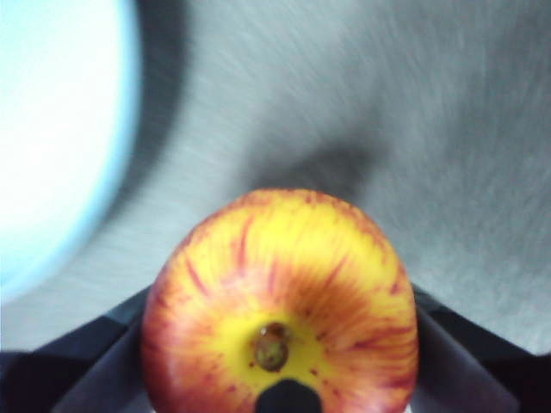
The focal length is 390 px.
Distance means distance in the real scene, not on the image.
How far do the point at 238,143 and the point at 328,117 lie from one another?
3.7 cm

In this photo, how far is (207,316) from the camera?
0.080 metres

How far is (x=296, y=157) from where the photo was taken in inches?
6.15

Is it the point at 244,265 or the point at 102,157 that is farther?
the point at 102,157

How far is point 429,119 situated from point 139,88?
0.114 meters

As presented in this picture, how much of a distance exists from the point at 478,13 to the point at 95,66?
0.143 metres

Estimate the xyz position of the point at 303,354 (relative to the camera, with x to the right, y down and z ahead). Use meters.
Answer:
(0.004, 0.031, 0.081)

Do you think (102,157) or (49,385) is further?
(102,157)

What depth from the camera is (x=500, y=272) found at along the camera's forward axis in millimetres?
161

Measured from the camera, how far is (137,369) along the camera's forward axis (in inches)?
3.63

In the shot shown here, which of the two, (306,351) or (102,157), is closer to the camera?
(306,351)

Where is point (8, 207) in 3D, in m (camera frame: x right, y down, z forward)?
(-0.114, 0.001, 0.162)

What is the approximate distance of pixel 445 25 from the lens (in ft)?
0.474

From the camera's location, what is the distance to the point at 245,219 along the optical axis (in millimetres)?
85

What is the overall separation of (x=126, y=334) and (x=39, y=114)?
0.362ft

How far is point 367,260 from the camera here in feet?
0.271

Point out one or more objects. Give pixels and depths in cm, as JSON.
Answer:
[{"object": "apple", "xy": [281, 301], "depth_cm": 8.0}]

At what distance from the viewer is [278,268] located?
0.262ft
